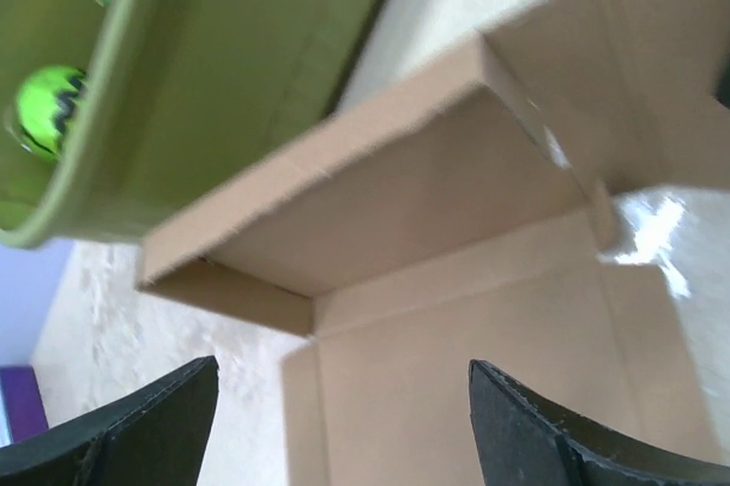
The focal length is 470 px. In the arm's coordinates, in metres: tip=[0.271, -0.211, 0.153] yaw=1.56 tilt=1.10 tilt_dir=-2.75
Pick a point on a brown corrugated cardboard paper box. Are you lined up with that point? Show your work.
Brown corrugated cardboard paper box: at (416, 236)
Where the gripper would land, going straight down: (504, 360)
Gap right in the picture ≈ -0.035 m
Gap up in the picture ≈ 0.069 m
Picture right, in the arm's axes = (cos(yaw), sin(yaw)) = (cos(1.56), sin(1.56)) = (0.011, 1.000)
Picture up, in the arm's axes = (-sin(yaw), cos(yaw)) = (-1.000, 0.011)
Move = gap right * picture right + gap up * picture up = -0.035 * (0.011, 1.000) + 0.069 * (-1.000, 0.011) = (-0.069, -0.034) m
Target = tip + move = (0.271, -0.211) + (-0.069, -0.034) = (0.202, -0.245) m
Length of the move = sqrt((-0.069)^2 + (-0.034)^2) = 0.077 m
Lined up (within 0.02 m)? 0.077 >= 0.02, so no
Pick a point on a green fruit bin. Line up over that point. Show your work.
Green fruit bin: at (204, 84)
Where the gripper would land, going straight down: (504, 360)
Gap right in the picture ≈ -0.115 m
Gap up in the picture ≈ 0.147 m
Picture right, in the arm's axes = (cos(yaw), sin(yaw)) = (cos(1.56), sin(1.56)) = (0.011, 1.000)
Picture up, in the arm's axes = (-sin(yaw), cos(yaw)) = (-1.000, 0.011)
Move = gap right * picture right + gap up * picture up = -0.115 * (0.011, 1.000) + 0.147 * (-1.000, 0.011) = (-0.148, -0.113) m
Target = tip + move = (0.271, -0.211) + (-0.148, -0.113) = (0.123, -0.324) m
Length of the move = sqrt((-0.148)^2 + (-0.113)^2) = 0.186 m
Lined up to begin with (within 0.02 m)? 0.186 >= 0.02, so no
